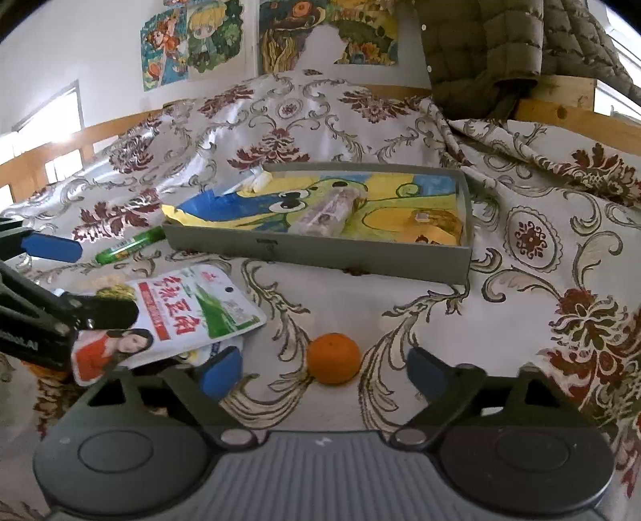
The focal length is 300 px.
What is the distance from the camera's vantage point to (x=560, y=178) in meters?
0.292

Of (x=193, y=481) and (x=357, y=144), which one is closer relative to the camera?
(x=193, y=481)

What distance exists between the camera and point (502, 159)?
1.354 feet

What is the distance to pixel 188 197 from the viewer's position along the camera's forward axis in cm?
44.6

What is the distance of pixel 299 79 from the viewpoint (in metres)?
0.670

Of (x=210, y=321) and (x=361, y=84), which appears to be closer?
(x=210, y=321)

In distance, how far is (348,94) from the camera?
625 mm

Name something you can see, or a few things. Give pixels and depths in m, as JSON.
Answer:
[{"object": "grey tray", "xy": [320, 252], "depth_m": 0.264}, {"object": "wrapped bar", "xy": [328, 212], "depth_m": 0.303}, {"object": "green tube", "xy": [130, 245], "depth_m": 0.333}, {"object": "small orange", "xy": [333, 357], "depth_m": 0.178}]

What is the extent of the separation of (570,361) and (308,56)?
46.63 inches

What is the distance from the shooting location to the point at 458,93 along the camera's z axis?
600mm

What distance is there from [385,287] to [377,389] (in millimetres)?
88

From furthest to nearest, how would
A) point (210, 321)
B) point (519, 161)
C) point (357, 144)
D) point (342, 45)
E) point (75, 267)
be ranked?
point (342, 45) → point (357, 144) → point (519, 161) → point (75, 267) → point (210, 321)

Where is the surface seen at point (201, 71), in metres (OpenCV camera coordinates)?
(-0.505, -0.847, 0.925)

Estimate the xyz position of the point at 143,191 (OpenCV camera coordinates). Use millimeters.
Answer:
(-345, -166, 475)

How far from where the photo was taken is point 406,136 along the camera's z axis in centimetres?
56.2

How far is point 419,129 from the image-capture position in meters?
0.586

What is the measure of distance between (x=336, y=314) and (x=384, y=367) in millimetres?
55

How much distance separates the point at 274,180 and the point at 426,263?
1.169 feet
